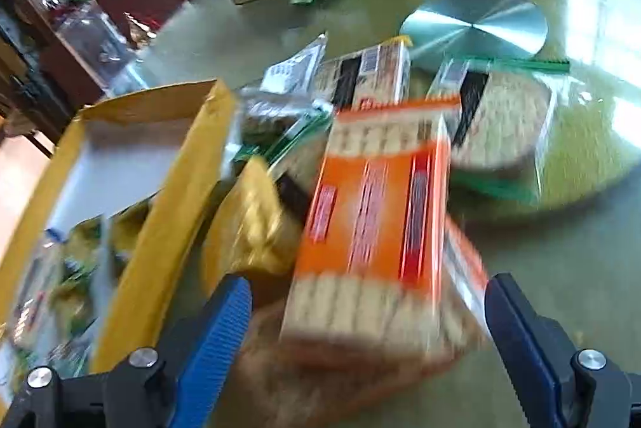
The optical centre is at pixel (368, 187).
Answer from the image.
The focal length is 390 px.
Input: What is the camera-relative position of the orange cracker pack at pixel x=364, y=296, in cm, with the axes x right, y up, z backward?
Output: (0.0, -4.1, -13.3)
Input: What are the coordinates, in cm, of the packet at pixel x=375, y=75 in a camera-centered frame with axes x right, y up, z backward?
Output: (0.6, 6.5, -23.7)
